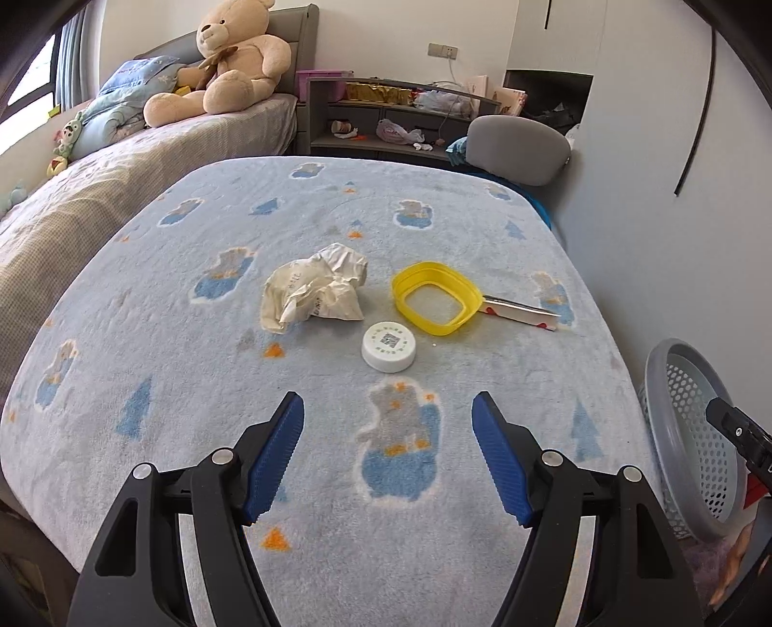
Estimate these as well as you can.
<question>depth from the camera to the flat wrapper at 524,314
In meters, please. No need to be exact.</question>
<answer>0.25 m</answer>
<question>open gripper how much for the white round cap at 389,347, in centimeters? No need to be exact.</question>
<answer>4 cm</answer>
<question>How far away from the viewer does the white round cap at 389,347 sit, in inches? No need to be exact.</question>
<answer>8 in</answer>
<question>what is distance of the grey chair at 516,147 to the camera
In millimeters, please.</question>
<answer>719 mm</answer>
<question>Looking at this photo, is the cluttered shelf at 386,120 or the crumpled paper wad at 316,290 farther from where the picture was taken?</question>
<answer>the cluttered shelf</answer>
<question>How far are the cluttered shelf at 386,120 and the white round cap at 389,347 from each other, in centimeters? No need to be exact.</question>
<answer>134 cm</answer>
